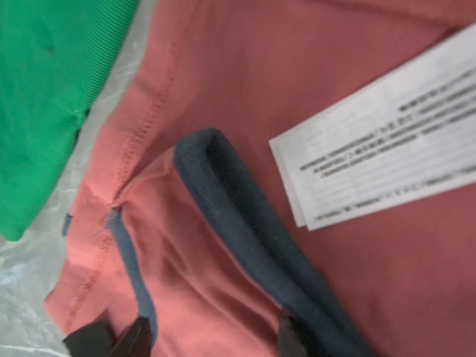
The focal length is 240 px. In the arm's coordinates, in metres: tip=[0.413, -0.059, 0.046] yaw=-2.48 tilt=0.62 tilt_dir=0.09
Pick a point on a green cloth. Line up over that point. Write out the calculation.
Green cloth: at (30, 40)
Spot straight below the gripper: (228, 305)
Offset right in the image ≈ -0.145 m
Offset up in the image ≈ 0.132 m
Image right, in the arm's axes = (cos(yaw), sin(yaw)) = (cos(-2.48), sin(-2.48)) = (-0.789, -0.614)
Image up, in the arm's axes = (-sin(yaw), cos(yaw)) = (0.614, -0.789)
Move = offset right · image right + offset up · image up = -0.145 · (-0.789, -0.614) + 0.132 · (0.614, -0.789) = (0.195, -0.015) m
Goal = tip + move = (0.413, -0.059) + (0.195, -0.015) = (0.608, -0.074) m
Distance to move = √(0.195² + (-0.015)²) = 0.196 m
Lined up before the move (within 0.02 m)? 0.196 ≥ 0.02, so no
